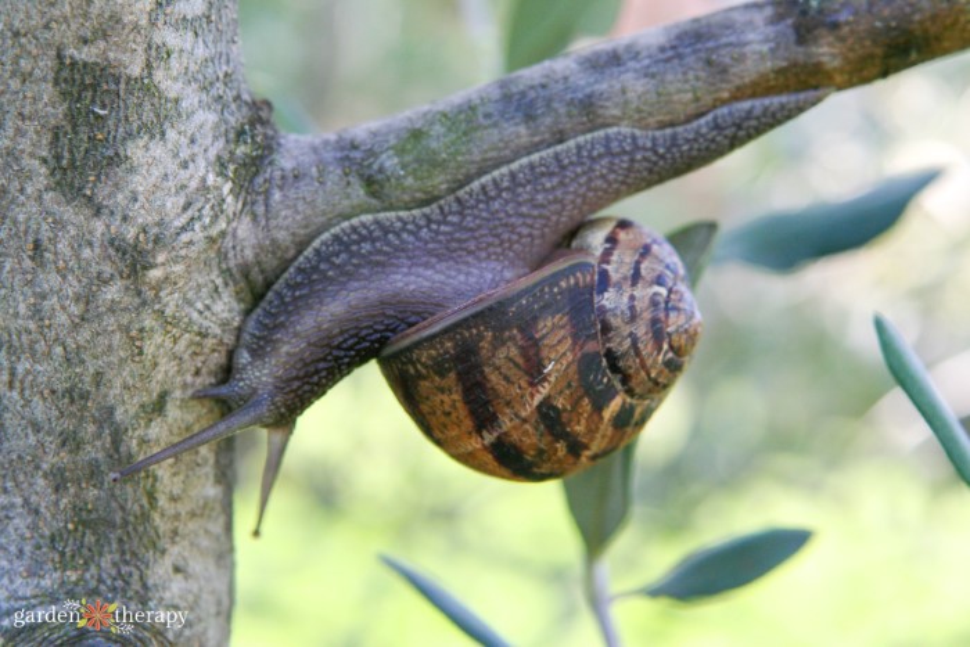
**Range to the brown striped shell at column 553, row 358?
[A] 21 cm
[B] 15 cm
[C] 11 cm
[D] 7 cm**
[B]

**Based on this photo, what's the distance between the brown striped shell at column 553, row 358 and the green leaf at column 822, row 227?
[A] 4 cm
[B] 3 cm**
[A]

**Calculate the distance from the spot at column 548, row 121 to the snail at column 444, row 262. A rough figure will do.**
2 cm

